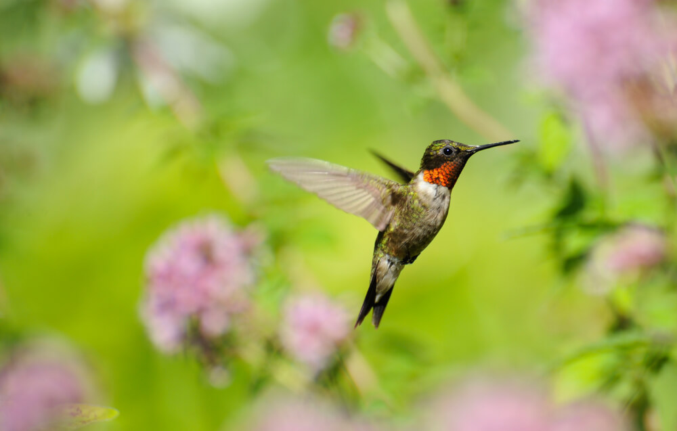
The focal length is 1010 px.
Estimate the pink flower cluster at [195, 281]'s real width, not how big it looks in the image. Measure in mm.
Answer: around 49 millimeters
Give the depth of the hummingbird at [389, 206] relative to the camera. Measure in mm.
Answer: around 335 millimeters
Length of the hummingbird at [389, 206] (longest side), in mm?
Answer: around 77 millimeters
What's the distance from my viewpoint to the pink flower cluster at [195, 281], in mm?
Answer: around 436 millimeters
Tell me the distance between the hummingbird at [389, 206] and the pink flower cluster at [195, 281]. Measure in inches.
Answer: around 5.2 inches
